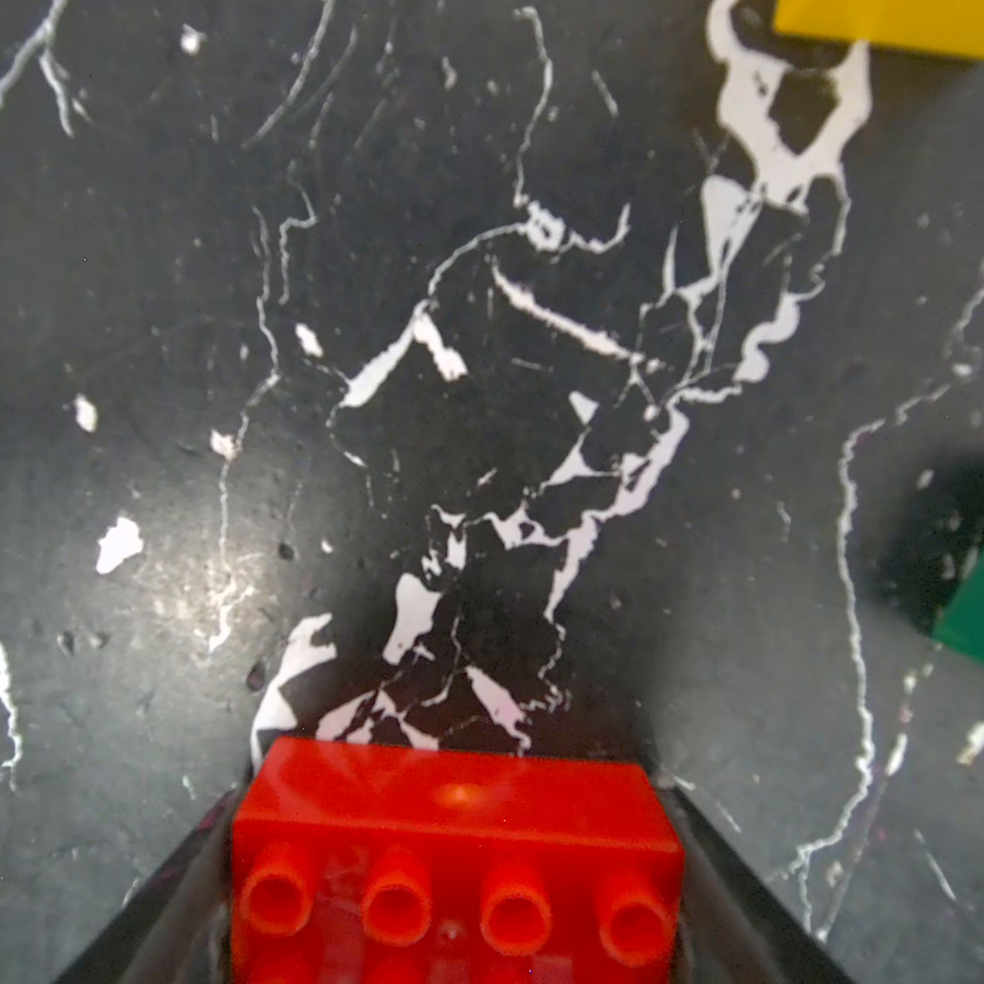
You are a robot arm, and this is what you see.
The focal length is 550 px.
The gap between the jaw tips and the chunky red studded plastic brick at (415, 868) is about 2.2 centimetres.
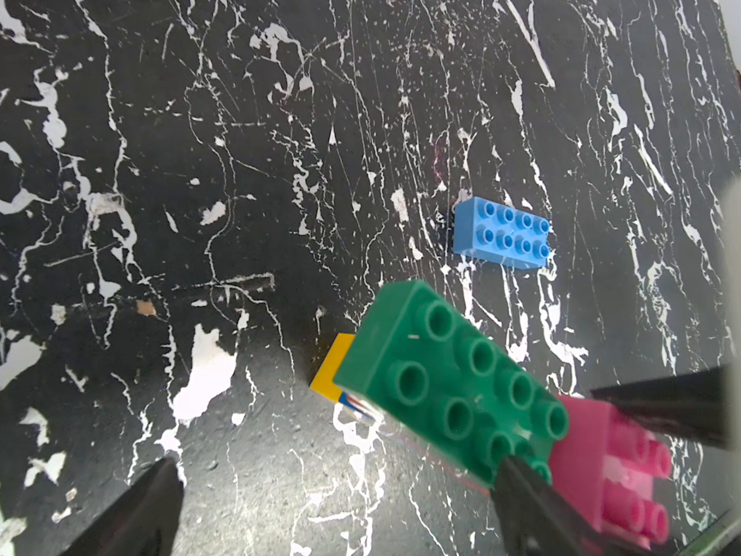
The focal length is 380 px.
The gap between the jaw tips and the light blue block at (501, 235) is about 18.8 centimetres.
